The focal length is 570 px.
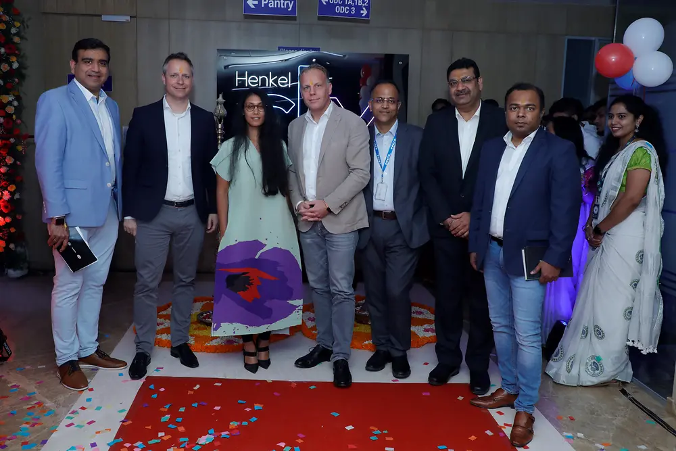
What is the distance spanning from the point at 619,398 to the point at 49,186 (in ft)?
10.9

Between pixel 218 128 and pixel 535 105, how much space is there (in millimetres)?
2679

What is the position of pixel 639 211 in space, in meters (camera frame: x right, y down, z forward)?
(1.72, -0.08, 3.27)

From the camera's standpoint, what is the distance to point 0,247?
504 centimetres

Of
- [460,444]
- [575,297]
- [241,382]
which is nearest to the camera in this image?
[460,444]

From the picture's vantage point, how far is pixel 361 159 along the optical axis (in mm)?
3240

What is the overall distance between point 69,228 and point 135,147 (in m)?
0.57

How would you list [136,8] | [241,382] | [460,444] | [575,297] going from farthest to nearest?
[136,8] → [575,297] → [241,382] → [460,444]

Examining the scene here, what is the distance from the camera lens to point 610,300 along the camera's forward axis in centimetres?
336

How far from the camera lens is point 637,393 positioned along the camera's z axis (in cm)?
330

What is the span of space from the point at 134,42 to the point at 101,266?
3.06 meters

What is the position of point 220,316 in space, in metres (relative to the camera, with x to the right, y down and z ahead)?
(-0.70, 0.55, 3.44)

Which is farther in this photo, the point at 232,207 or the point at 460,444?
the point at 232,207

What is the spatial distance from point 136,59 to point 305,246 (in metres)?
3.31

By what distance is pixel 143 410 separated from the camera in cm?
290

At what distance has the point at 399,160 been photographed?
3.31 meters

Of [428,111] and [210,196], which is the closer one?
[210,196]

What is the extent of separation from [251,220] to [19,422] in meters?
1.54

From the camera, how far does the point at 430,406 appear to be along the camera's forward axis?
3.05m

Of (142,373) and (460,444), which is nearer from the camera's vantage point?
(460,444)

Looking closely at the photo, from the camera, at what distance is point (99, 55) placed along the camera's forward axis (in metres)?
3.15

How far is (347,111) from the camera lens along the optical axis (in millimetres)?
3332

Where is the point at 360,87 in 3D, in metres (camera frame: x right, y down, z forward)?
(0.22, -1.37, 5.71)
